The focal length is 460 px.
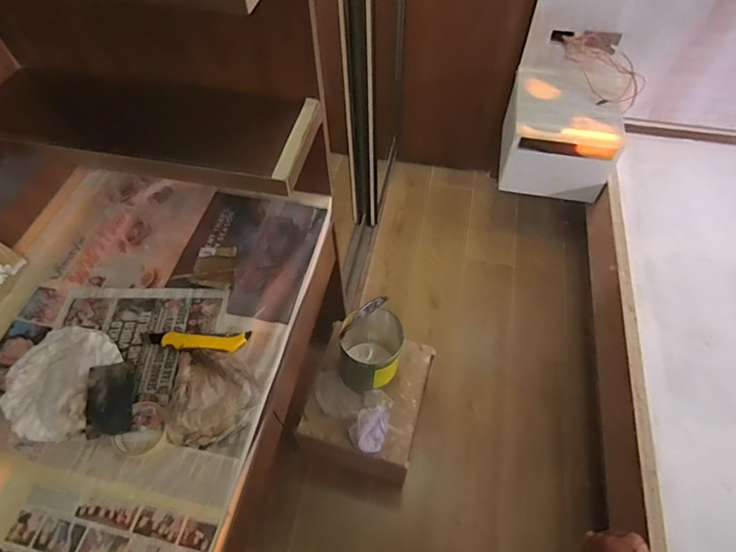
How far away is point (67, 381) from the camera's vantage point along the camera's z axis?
74.7cm

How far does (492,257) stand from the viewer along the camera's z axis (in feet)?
6.220

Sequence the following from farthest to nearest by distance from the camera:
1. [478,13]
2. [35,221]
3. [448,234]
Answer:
[448,234] > [478,13] > [35,221]

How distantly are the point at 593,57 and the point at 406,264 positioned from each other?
0.937 meters

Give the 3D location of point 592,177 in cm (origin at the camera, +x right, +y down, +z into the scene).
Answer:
(75.3, -33.1, 153.3)

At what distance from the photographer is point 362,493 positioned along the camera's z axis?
4.628 ft

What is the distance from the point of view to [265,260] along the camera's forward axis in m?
0.898

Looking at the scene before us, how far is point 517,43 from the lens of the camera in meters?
1.582

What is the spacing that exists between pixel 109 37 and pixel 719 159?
1914 mm

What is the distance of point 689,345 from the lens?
4.245 feet

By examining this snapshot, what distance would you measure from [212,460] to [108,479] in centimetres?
15.7

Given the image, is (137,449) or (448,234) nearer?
(137,449)

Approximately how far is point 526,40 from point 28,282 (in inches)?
63.69

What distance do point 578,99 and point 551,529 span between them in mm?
1338

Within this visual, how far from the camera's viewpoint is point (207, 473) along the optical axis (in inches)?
27.61

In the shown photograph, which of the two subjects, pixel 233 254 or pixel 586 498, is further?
pixel 586 498

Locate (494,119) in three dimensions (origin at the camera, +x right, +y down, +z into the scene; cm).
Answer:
(50.1, -61.8, 180.5)

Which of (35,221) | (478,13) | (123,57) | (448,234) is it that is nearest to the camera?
(123,57)

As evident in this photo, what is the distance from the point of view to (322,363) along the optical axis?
1.304m

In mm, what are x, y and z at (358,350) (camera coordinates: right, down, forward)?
(-27, 214, 1312)

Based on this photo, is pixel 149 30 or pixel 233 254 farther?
pixel 233 254

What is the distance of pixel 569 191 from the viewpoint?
158.1cm

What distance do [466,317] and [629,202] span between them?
0.672 m
